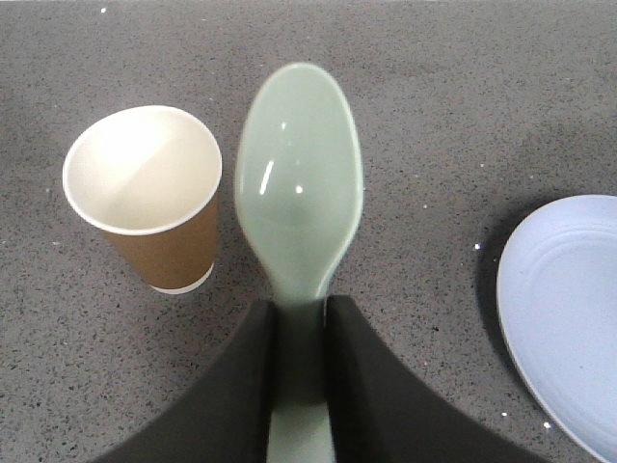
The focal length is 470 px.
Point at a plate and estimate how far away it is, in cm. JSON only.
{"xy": [569, 309], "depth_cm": 37.2}
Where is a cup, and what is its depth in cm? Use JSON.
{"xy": [149, 193], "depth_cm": 33.5}
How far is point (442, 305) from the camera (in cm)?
37.5
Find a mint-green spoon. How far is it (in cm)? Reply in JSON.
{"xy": [300, 184], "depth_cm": 12.5}
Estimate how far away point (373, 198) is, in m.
0.42
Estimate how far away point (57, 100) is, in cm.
45.7
